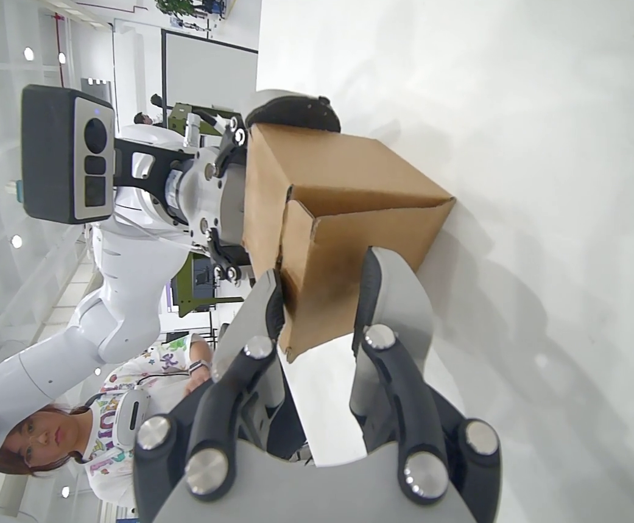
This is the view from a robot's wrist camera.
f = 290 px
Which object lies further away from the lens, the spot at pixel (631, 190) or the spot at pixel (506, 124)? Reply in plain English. The farther one is the spot at pixel (506, 124).
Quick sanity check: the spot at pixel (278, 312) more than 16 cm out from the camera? no
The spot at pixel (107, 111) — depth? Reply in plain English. That's 15.8 cm.
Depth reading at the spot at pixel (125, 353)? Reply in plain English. Estimated at 43.2 cm.
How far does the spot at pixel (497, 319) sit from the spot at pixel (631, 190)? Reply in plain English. I'd say 6.3 cm.
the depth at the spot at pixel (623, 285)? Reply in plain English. I'd estimate 7.4 cm.
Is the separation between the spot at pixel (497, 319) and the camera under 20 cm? yes
